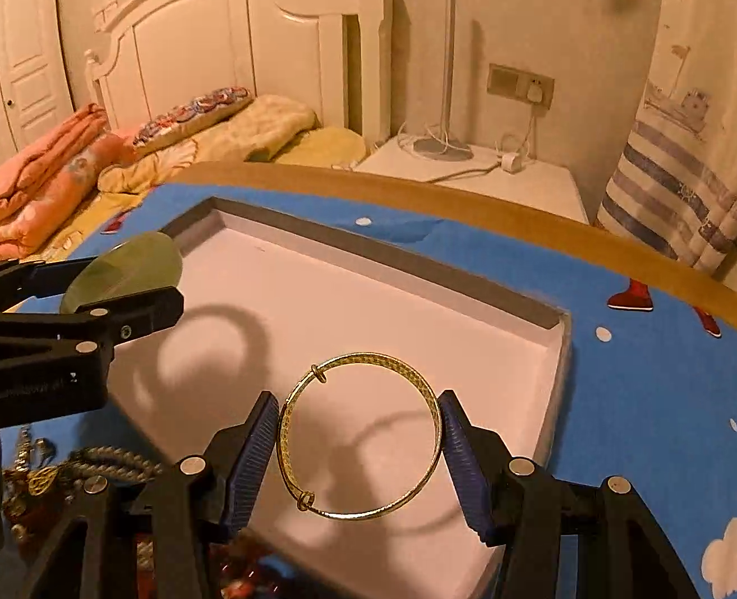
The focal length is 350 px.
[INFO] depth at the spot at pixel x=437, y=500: 13.3 cm.
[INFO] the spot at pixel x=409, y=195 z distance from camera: 32.3 cm.
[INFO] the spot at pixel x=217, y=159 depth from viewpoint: 69.1 cm.
